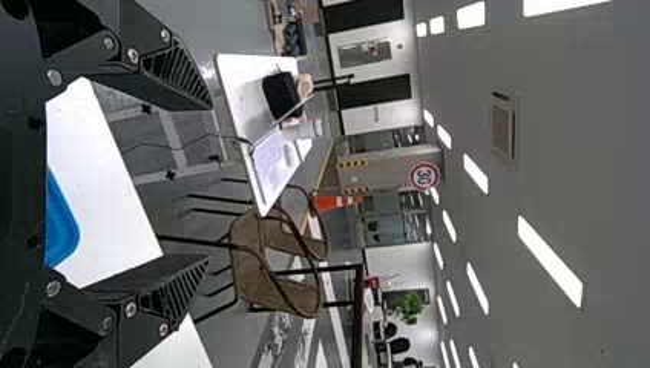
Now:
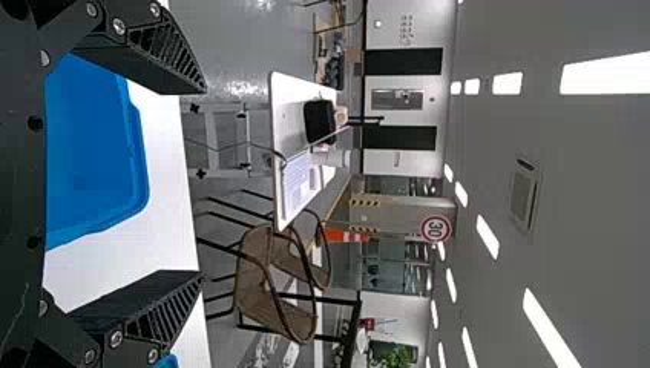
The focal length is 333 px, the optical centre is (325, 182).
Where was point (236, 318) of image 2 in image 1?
[245, 304]
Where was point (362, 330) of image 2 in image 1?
[368, 290]
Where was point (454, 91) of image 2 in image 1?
[420, 33]
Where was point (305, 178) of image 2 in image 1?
[280, 157]
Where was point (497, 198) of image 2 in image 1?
[479, 134]
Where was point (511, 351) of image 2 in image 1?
[513, 277]
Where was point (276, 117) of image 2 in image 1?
[233, 102]
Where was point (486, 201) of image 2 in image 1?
[469, 139]
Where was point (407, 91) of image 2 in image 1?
[373, 42]
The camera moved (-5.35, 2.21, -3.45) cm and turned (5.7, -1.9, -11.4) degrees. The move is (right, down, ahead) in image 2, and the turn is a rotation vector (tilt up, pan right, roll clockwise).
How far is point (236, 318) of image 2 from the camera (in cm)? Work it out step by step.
In image 1: (245, 304)
Lens distortion: small
With the camera's turn undone = (245, 304) rotated by (-5.7, 1.9, 11.4) degrees = (227, 324)
Shift in x = 227 - 236 = -9 px, too small to triangulate
Depth: about 254.8 cm
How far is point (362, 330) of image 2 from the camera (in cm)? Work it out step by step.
In image 1: (368, 290)
Lens distortion: small
With the camera's turn undone = (368, 290) rotated by (-5.7, 1.9, 11.4) degrees = (355, 336)
Shift in x = 355 - 362 = -7 px, too small to triangulate
Depth: about 209.2 cm
